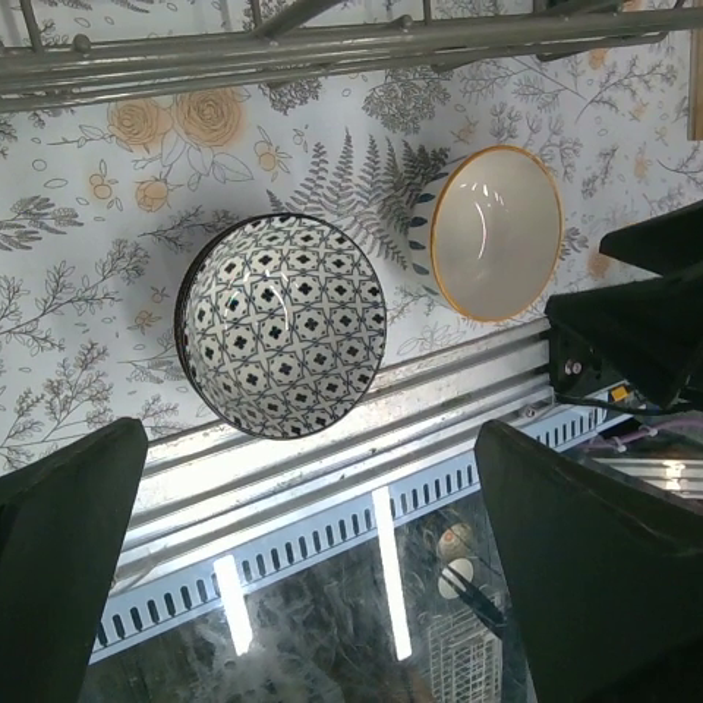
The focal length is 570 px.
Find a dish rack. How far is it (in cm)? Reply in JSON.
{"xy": [82, 72], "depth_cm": 15.3}
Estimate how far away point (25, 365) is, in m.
0.30
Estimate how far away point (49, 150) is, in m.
0.29
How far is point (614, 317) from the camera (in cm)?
28.1
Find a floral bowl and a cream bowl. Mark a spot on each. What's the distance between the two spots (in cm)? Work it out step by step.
Floral bowl: at (279, 330), depth ≈ 33.7 cm
Cream bowl: at (486, 223), depth ≈ 42.7 cm
Gap in the image plane ≈ 17.2 cm
Depth gap = 42.7 - 33.7 = 9.0 cm
Distance = √(gap in the image plane² + depth gap²) = √(17.2² + 9.0²) = 19.4 cm
